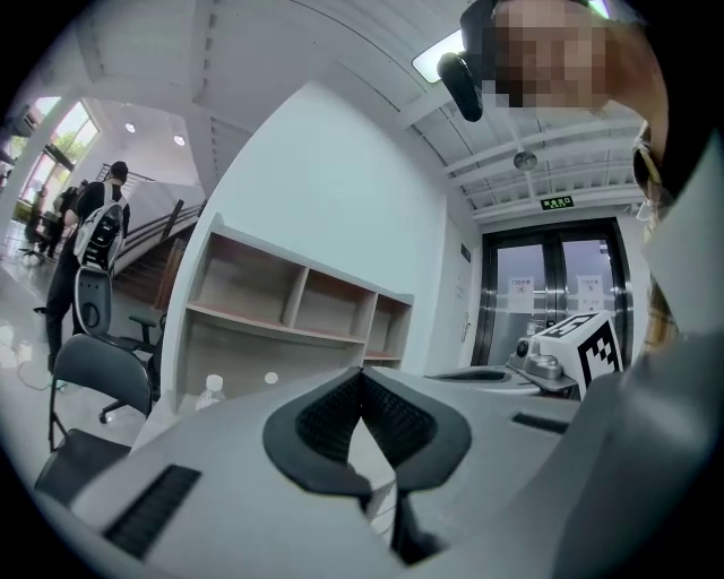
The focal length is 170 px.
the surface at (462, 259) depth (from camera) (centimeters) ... 167.8
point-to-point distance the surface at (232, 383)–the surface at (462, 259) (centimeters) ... 207.0
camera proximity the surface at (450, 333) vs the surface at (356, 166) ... surface at (356, 166)
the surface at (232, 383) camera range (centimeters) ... 48.7
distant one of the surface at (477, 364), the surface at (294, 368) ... surface at (477, 364)
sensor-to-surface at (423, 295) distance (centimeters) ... 115.8
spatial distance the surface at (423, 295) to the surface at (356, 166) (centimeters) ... 92.3
